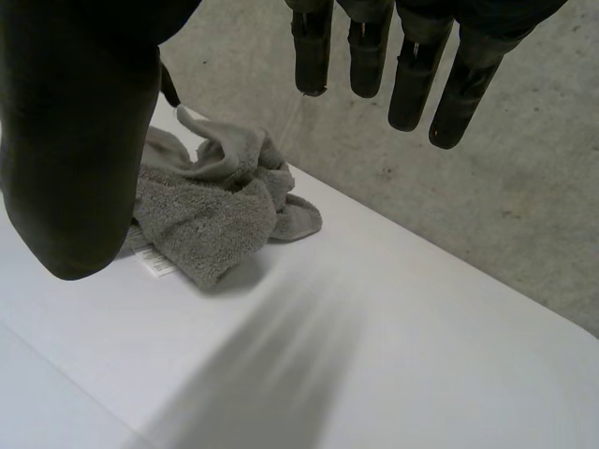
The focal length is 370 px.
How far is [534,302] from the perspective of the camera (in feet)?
2.015

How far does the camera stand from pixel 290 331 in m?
0.334

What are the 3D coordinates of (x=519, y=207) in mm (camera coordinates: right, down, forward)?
(360, -23, 589)

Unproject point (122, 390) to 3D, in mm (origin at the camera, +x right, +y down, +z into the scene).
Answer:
(-111, 108, 232)

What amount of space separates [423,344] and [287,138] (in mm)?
459

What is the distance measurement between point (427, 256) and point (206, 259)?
409 mm

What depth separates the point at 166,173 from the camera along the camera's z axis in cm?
33.0

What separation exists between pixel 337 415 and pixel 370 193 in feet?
1.520

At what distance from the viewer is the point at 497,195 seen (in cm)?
59.7

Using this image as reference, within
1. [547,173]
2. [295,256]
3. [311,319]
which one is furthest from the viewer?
[547,173]

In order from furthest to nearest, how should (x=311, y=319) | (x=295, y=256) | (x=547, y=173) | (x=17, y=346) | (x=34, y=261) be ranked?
(x=547, y=173), (x=295, y=256), (x=311, y=319), (x=34, y=261), (x=17, y=346)

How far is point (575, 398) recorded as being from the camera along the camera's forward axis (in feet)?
1.383

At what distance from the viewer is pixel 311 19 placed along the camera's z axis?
12.1 centimetres

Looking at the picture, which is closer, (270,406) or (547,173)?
(270,406)

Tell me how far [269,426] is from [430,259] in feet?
1.404

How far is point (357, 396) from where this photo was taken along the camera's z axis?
29.9 centimetres

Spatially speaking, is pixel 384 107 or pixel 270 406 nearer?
pixel 270 406

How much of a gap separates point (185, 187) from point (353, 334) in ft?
0.695

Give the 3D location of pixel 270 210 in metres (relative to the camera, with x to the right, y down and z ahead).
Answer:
(-0.022, -0.010, 0.329)

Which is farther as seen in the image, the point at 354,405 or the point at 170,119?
the point at 170,119

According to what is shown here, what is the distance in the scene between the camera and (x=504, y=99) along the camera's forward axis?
21.71 inches

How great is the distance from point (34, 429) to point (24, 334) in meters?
0.065

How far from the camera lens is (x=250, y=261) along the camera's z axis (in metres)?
0.399
